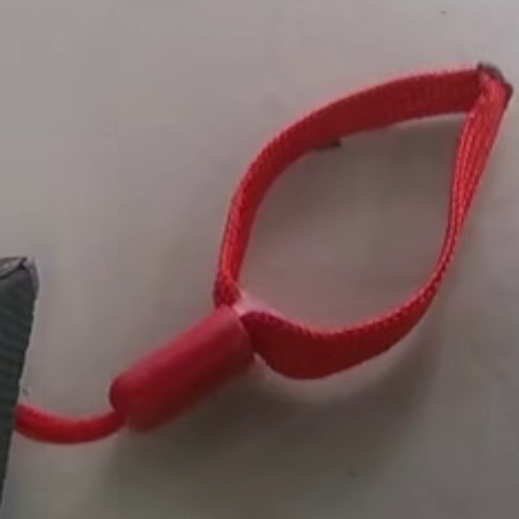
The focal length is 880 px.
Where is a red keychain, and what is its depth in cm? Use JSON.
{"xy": [218, 349], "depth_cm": 9.8}
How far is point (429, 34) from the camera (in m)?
0.127
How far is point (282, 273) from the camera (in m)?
0.110
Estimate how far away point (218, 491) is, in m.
0.100
